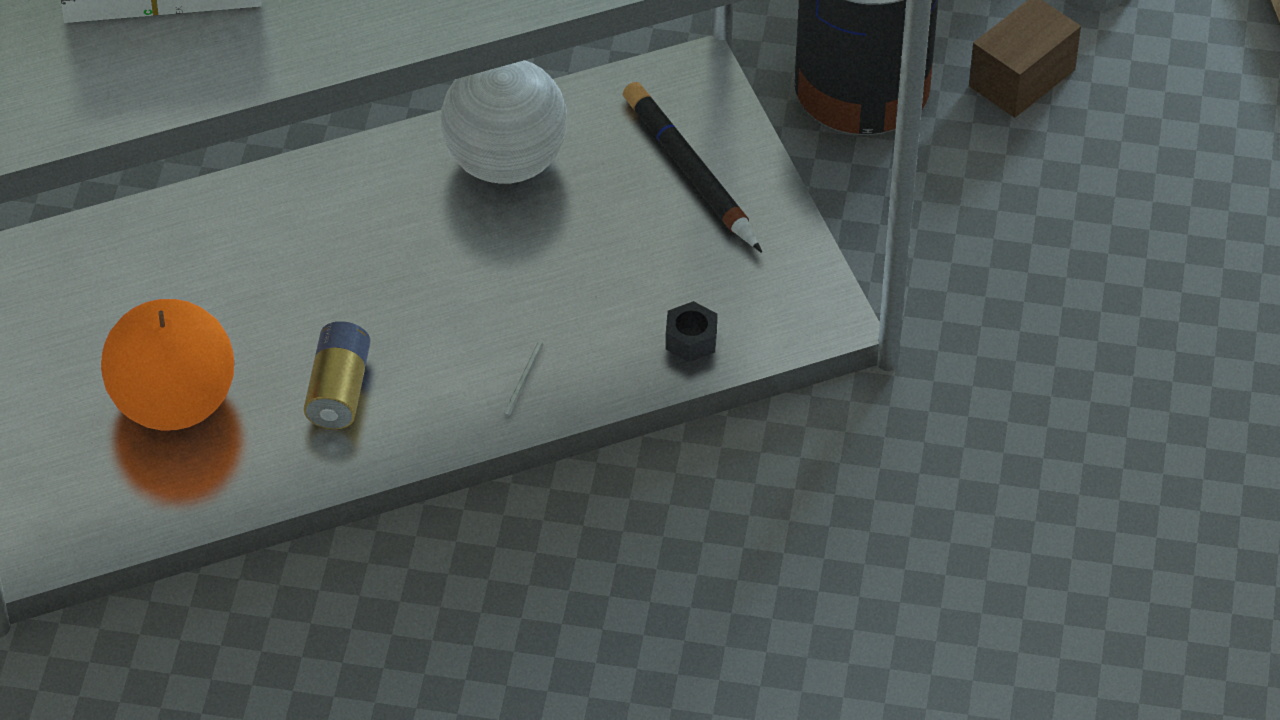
<question>Estimate the camera's range to the nut at (691, 320).</question>
<answer>2.08 m</answer>
<question>distance camera the marker at (690, 163)</question>
<answer>2.14 m</answer>
<question>Work out how far the block at (1024, 56) is from the camera's viewpoint.</question>
<answer>2.18 m</answer>
<question>What's the depth of the spot at pixel (567, 39) in this frame?</question>
<answer>1.81 m</answer>
